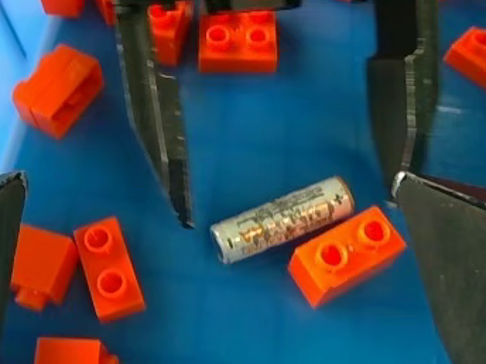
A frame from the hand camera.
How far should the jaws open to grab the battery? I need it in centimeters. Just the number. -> 1.3
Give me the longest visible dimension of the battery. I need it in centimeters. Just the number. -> 4.6
